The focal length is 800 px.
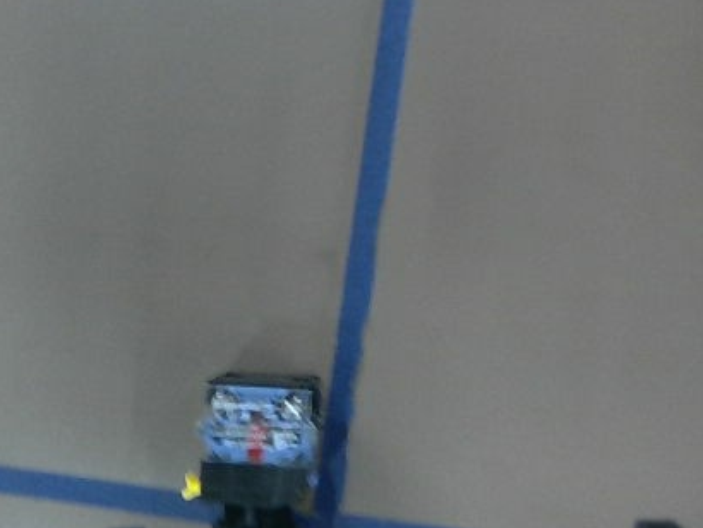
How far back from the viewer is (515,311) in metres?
0.262

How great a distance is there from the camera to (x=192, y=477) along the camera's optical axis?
0.265m

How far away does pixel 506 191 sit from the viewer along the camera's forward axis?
260 millimetres

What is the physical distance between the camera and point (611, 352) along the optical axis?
0.261 m

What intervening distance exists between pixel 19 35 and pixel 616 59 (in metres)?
0.198

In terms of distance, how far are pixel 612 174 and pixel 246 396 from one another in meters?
0.136

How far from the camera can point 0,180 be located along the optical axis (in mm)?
269

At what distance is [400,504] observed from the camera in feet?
0.874

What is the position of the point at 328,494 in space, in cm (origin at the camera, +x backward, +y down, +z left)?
(-26.7, 7.7, 0.8)

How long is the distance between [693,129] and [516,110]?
2.20 inches

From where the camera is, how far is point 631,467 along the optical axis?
262 millimetres

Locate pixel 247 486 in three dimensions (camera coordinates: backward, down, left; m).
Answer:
(-0.236, 0.066, 0.031)

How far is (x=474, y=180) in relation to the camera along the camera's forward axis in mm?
261

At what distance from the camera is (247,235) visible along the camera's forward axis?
0.265m

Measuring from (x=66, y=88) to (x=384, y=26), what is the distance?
0.358 ft

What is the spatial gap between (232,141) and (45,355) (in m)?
0.098

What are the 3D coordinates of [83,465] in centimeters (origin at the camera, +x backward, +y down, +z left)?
(-27.1, 6.9, 9.2)

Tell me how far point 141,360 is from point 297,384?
58 mm
